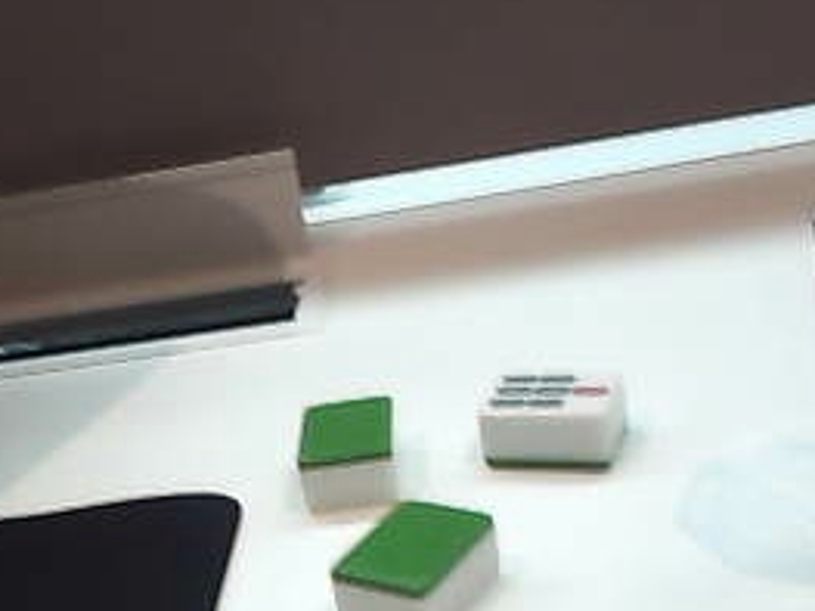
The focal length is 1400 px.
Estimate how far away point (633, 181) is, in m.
0.722
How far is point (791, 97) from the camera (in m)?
0.707
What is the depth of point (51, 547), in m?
0.498
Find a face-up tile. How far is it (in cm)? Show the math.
Location: (553, 417)
Opposite edges: (478, 421), (624, 421)
Apparent span = 624 - 478 = 146 px
Actual span ≈ 4.8 cm
Depth = focal length * actual span / apparent span = 1400 * 4.8 / 146 = 46.0 cm
